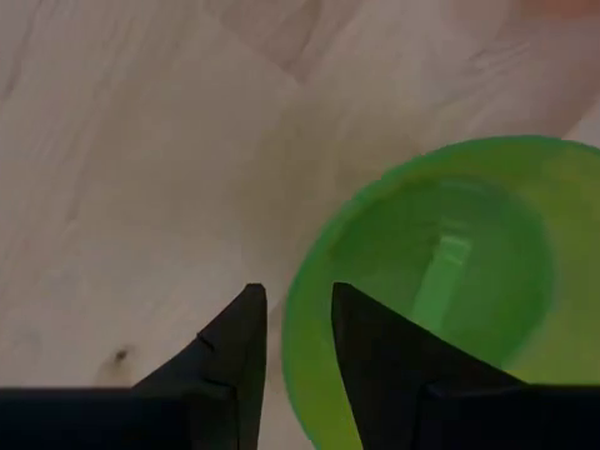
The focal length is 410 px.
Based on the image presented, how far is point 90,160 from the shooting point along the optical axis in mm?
147

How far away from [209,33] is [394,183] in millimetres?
84

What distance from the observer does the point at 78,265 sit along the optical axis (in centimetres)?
15.5

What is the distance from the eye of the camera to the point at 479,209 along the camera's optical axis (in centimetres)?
15.2

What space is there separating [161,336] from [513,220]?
143 millimetres

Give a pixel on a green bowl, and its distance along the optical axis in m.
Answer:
(449, 261), 0.157 m

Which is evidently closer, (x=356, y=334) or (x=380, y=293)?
(x=356, y=334)

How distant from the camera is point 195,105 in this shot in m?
0.144

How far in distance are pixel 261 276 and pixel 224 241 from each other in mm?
20

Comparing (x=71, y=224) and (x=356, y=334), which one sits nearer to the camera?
(x=356, y=334)

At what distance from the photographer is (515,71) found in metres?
0.146

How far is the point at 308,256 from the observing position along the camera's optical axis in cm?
15.7

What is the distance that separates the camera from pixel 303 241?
6.17 inches

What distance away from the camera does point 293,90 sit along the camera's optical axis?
14.4cm

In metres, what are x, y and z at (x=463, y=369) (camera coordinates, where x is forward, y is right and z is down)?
(0.063, 0.025, 0.022)

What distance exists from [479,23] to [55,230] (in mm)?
172

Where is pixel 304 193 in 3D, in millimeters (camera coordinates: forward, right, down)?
(153, 1, -12)

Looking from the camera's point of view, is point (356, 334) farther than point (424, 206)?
No
